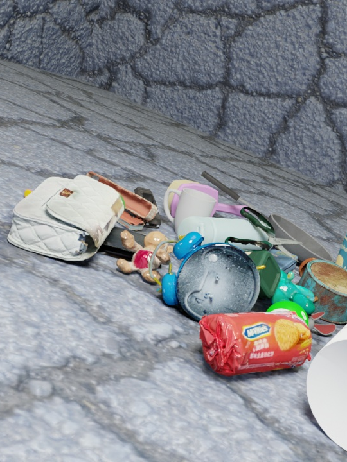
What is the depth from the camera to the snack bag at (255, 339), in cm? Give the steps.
Edge pixels: (201, 345), (312, 339)
Physical size across the view ≈ 13.8 cm
Size in pixels = √((312 - 201)² + (345 - 339)²) = 111 px
Focal length ≈ 590 px
Distance from the camera = focal length · physical size / size in pixels = 590 · 13.8 / 111 = 73.4 cm
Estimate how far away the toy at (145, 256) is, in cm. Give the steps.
Edge pixels: (117, 260), (169, 260)
Physical size across the view ≈ 8.1 cm
Size in pixels = 169 - 117 = 52 px
Distance from the camera = focal length · physical size / size in pixels = 590 · 8.1 / 52 = 91.9 cm
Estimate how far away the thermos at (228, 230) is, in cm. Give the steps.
Edge pixels: (178, 226), (269, 237)
Physical size across the view ≈ 18.2 cm
Size in pixels = √((269 - 178)² + (237 - 226)²) = 92 px
Distance from the camera = focal length · physical size / size in pixels = 590 · 18.2 / 92 = 116.7 cm
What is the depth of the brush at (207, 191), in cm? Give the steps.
Edge pixels: (168, 207), (243, 205)
Physical size across the view ≈ 17.1 cm
Size in pixels = √((243 - 168)² + (207 - 205)²) = 75 px
Distance from the camera = focal length · physical size / size in pixels = 590 · 17.1 / 75 = 134.5 cm
